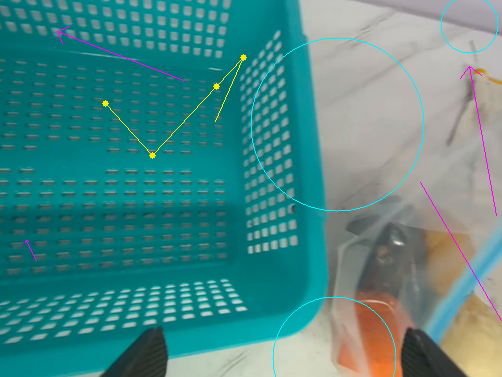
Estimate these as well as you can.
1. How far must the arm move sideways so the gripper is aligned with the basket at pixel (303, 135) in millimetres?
14 to the right
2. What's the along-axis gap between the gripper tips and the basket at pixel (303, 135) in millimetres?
151
